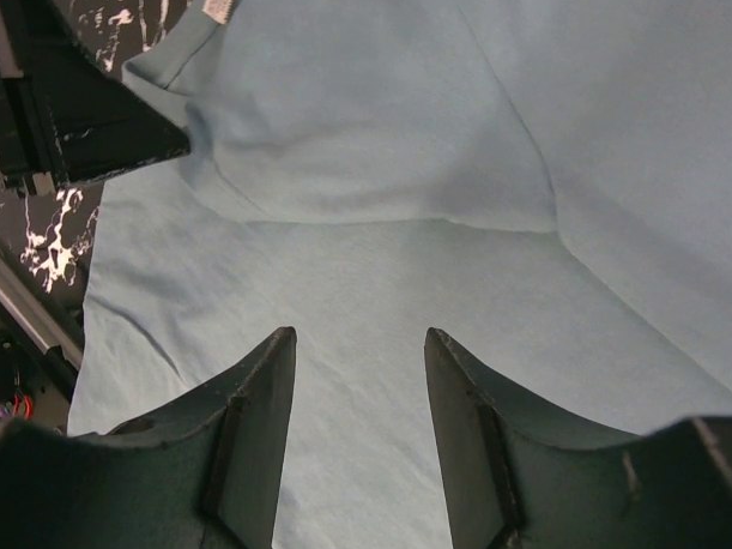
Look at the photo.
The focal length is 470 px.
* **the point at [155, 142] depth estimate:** 26 centimetres.
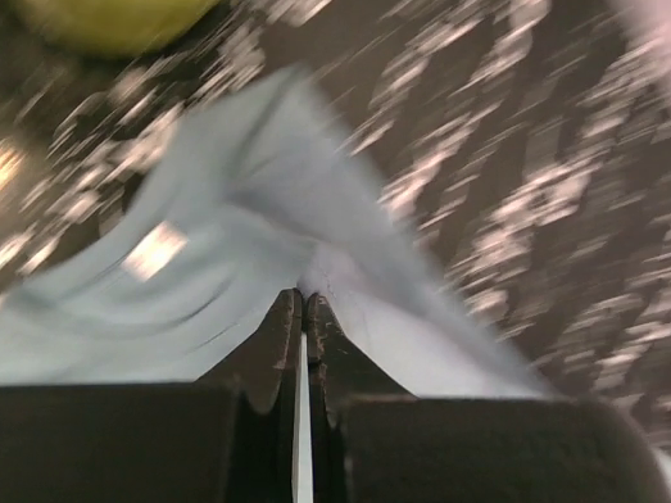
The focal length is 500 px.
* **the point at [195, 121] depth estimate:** 33 centimetres.
